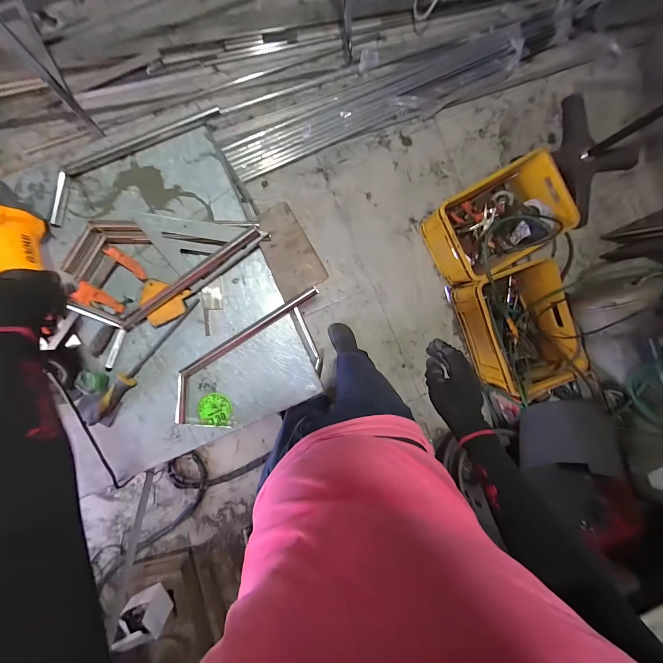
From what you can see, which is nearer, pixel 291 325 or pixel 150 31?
pixel 291 325

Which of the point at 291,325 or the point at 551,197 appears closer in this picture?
the point at 291,325

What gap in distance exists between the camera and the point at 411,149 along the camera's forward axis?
4.869 feet

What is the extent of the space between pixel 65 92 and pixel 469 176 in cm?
178.8

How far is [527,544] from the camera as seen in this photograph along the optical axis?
0.401 m

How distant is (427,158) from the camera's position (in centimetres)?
150.0

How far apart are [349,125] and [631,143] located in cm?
130.3

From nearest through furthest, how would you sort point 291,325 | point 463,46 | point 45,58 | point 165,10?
point 291,325 → point 45,58 → point 165,10 → point 463,46

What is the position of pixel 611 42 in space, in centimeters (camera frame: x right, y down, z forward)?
(149.8, -154.8, 157.7)

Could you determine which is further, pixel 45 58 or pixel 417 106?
pixel 417 106

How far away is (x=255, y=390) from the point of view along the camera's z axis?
1.912 ft

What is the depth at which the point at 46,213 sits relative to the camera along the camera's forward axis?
54.1cm

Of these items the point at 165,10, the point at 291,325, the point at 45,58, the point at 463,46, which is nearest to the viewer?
the point at 291,325

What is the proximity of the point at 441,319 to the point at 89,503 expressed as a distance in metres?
1.941

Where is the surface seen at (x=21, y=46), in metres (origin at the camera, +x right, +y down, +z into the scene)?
(-1.070, -0.982, 1.016)

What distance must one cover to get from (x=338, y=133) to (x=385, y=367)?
3.805ft

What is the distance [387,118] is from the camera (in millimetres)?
1451

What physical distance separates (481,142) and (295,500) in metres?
1.851

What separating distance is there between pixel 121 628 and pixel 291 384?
152.9 centimetres

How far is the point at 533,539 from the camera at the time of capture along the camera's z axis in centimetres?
39.9

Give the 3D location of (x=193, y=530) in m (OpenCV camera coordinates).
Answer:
(-0.695, 0.998, 1.479)

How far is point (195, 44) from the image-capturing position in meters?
1.394

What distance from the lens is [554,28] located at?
146.4 cm
